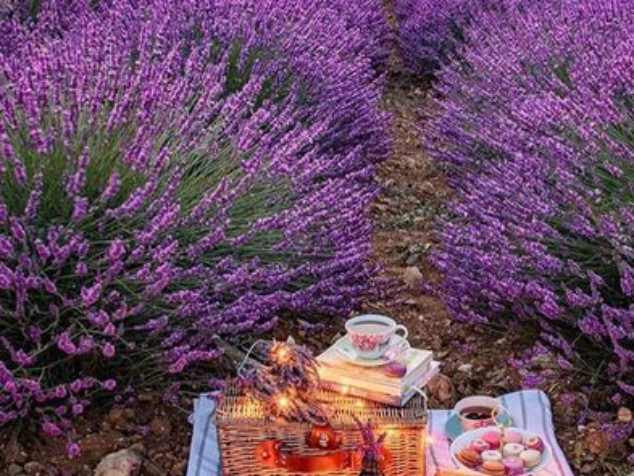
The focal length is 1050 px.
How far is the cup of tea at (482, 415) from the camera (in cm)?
316.8
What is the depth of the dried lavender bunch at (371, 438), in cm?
276.1
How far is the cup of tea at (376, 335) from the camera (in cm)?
293.4
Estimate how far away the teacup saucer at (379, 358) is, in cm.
296.5
